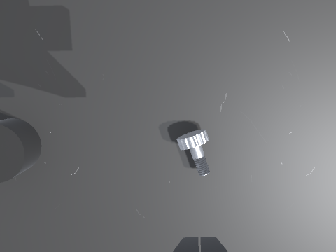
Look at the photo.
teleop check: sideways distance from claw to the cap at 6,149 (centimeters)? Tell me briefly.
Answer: Just about 11.1 cm left.
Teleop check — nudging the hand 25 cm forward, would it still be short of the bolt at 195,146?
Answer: no
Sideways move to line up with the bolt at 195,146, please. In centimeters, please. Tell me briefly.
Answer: Roughly 0.1 cm left for the bolt at 195,146.
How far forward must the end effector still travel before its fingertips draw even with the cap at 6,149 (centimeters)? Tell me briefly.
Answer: Roughly 9.7 cm.
